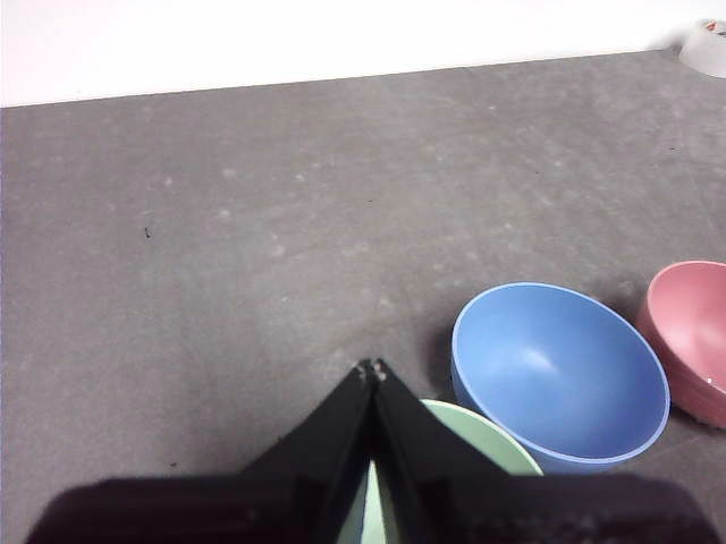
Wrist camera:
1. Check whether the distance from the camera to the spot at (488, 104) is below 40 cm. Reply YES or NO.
NO
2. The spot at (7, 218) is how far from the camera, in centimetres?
53.6
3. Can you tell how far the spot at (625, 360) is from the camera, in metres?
0.391
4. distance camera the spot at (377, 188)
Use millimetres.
623
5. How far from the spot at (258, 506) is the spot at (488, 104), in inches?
32.1
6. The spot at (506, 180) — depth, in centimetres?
65.4
